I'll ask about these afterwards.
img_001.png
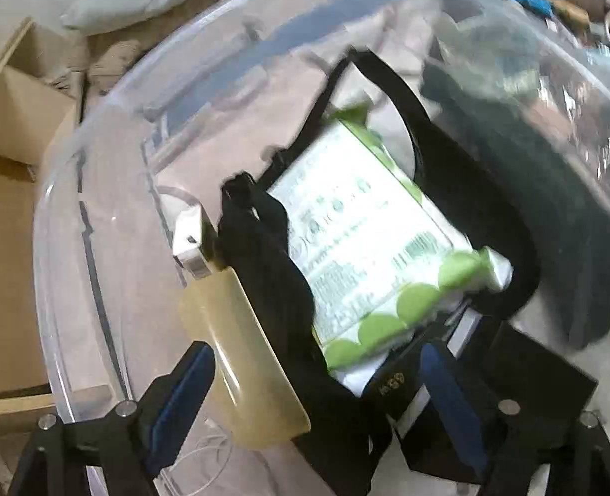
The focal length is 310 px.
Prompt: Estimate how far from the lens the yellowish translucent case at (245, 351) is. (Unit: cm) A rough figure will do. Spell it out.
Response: sixteen centimetres

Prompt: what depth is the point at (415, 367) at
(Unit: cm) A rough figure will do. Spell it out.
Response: fourteen centimetres

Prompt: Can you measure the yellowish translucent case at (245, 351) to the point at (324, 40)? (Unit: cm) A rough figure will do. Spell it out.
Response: thirty-three centimetres

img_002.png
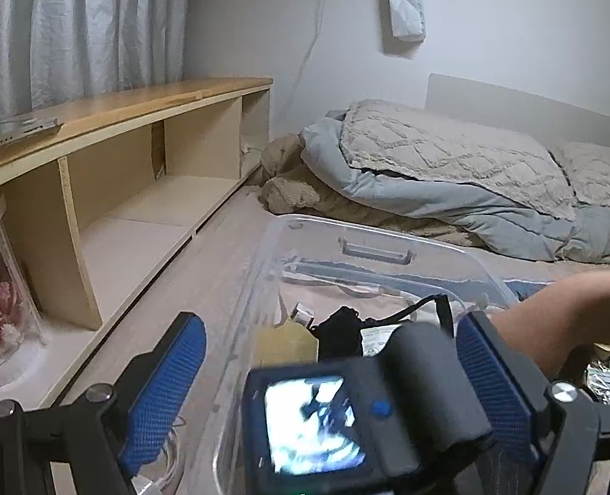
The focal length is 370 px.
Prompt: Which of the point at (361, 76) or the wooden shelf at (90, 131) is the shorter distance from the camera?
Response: the wooden shelf at (90, 131)

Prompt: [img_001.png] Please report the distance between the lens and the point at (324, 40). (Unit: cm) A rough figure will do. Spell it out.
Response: twenty-nine centimetres

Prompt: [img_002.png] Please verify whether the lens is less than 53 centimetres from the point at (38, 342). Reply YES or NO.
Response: YES

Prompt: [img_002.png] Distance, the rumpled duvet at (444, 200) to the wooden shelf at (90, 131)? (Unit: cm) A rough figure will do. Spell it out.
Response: seventy-four centimetres

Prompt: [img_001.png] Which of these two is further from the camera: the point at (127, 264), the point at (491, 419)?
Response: the point at (127, 264)

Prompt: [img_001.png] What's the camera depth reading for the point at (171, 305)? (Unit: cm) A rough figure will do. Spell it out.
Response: thirty-one centimetres

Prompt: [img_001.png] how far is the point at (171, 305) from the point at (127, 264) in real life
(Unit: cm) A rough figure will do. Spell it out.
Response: ten centimetres

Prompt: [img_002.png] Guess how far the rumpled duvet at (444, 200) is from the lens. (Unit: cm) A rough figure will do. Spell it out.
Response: eighty-three centimetres

